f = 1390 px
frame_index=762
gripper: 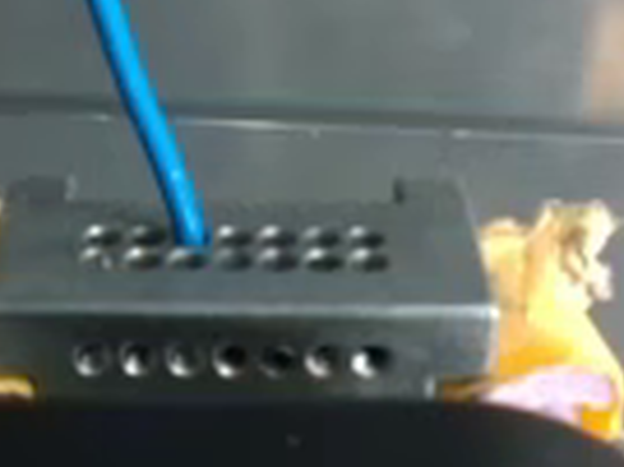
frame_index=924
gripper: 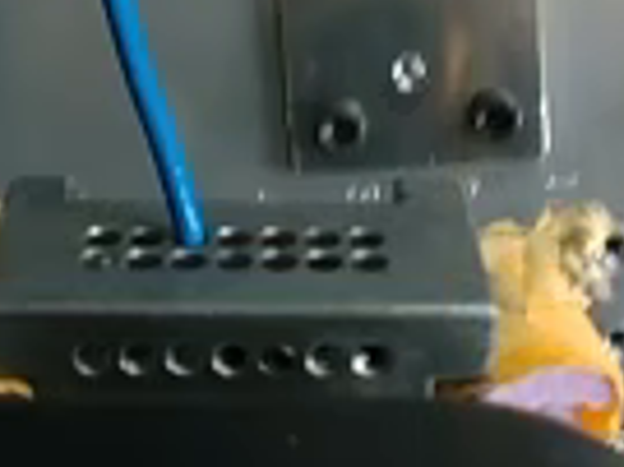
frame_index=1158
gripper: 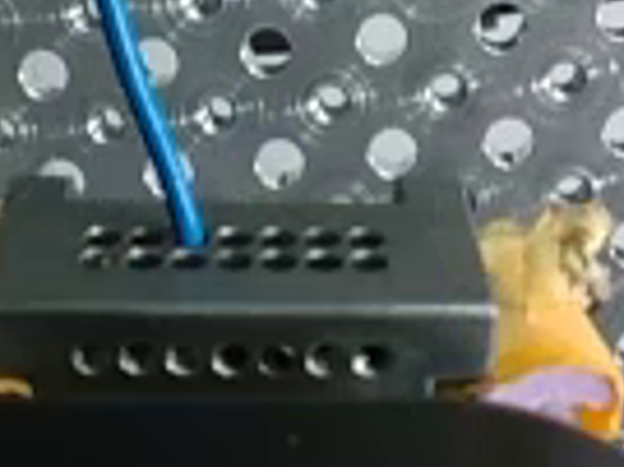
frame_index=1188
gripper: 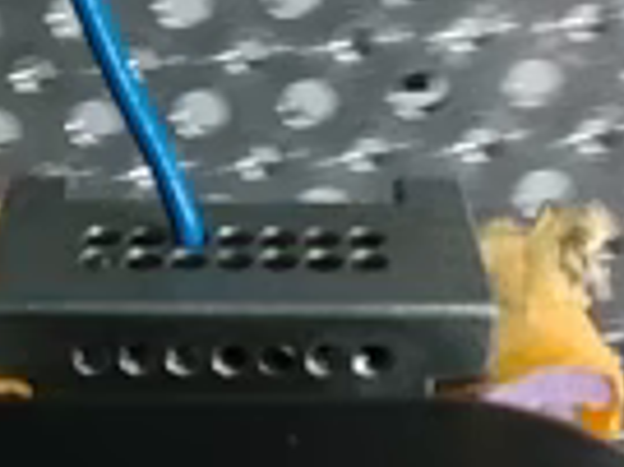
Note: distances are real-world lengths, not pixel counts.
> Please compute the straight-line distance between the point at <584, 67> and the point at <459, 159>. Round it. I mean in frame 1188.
It's about 3cm.
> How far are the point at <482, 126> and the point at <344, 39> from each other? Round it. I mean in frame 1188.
~3cm
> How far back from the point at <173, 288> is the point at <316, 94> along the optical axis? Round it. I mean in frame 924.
18cm behind.
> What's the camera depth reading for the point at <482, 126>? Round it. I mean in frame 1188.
I'd say 27cm.
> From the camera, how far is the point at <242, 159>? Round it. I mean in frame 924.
I'd say 29cm.
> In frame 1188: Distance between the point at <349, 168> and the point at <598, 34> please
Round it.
Approximately 5cm.
